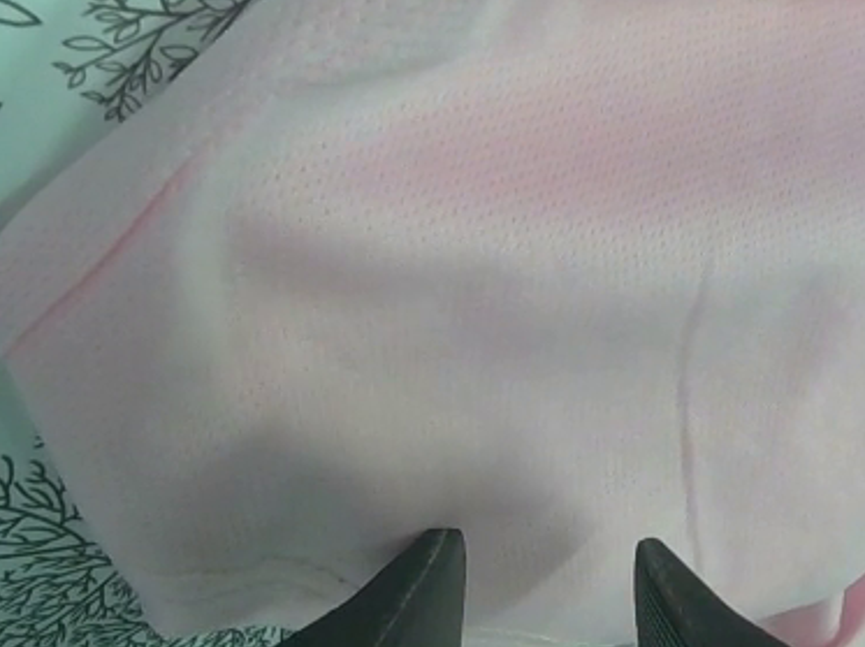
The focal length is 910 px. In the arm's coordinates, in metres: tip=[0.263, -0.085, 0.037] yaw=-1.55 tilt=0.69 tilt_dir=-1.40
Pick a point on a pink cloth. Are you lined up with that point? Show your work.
Pink cloth: at (601, 216)
Where the gripper would land if lowered vertically: (509, 524)
Offset right in the image ≈ 0.021 m
Offset up in the image ≈ 0.050 m
Image right, in the arm's axes = (cos(yaw), sin(yaw)) = (cos(-1.55), sin(-1.55)) = (0.021, -1.000)
Image up, in the arm's axes = (-sin(yaw), cos(yaw)) = (1.000, 0.021)
Move = offset right * image right + offset up * image up = 0.021 * (0.021, -1.000) + 0.050 * (1.000, 0.021) = (0.050, -0.020) m
Goal = tip + move = (0.263, -0.085) + (0.050, -0.020) = (0.313, -0.105) m
Distance to move = sqrt(0.050^2 + (-0.020)^2) = 0.054 m
Lined up (within 0.02 m)? 0.054 >= 0.02, so no
